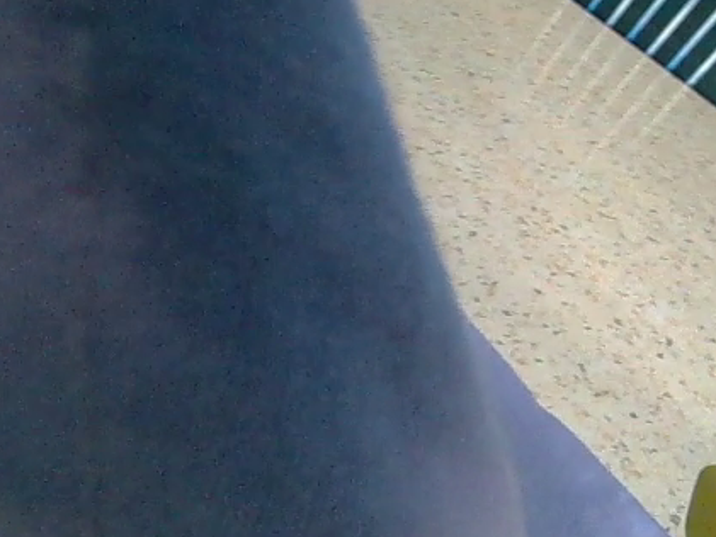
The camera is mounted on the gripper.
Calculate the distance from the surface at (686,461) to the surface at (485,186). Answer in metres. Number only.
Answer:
0.139
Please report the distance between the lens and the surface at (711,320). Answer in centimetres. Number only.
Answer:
31.4
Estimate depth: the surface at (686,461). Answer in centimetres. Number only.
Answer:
25.2
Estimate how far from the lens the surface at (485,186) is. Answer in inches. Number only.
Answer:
12.1
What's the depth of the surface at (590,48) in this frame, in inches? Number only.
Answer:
17.9
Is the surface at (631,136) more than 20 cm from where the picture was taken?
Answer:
Yes.
